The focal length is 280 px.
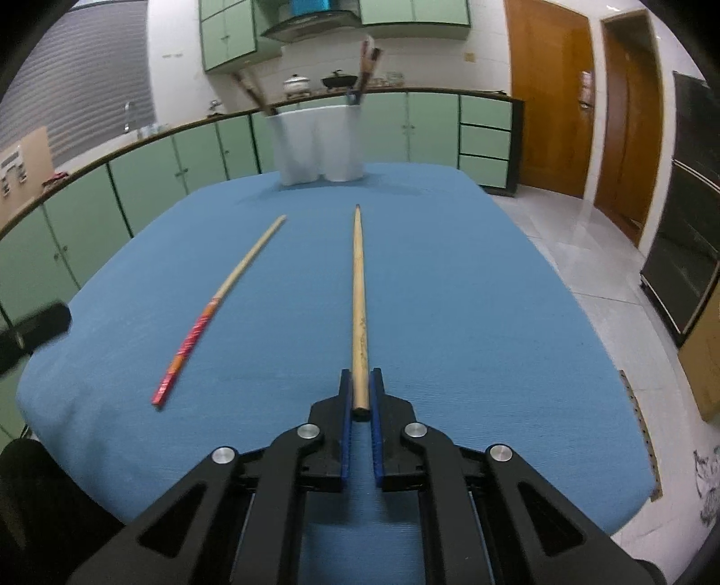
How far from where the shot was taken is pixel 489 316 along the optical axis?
6.42 inches

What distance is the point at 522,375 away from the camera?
0.128 m

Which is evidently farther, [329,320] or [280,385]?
[329,320]

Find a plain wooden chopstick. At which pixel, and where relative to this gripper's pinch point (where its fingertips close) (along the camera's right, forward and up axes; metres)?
(359,288), offset (-0.002, 0.055, 0.048)

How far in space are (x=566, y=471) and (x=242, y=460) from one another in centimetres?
13.3

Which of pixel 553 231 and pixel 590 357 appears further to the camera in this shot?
pixel 553 231

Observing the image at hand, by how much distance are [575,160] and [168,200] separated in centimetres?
335.2

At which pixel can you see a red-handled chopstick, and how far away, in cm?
(216, 302), 19.0 cm

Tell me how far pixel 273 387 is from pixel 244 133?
8.034 ft

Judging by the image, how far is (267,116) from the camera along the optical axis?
332mm

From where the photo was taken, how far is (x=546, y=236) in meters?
1.300

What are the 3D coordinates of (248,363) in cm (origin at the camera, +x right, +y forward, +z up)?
(-6.4, 14.8, -3.3)

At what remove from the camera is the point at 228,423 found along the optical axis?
0.118 metres

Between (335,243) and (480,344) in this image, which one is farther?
(335,243)

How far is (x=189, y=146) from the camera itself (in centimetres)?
134.1

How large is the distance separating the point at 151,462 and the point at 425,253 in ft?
0.799

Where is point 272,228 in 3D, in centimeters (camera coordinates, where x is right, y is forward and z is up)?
(-9.5, 28.0, 8.3)

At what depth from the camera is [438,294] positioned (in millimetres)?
182

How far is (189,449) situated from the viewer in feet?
0.345
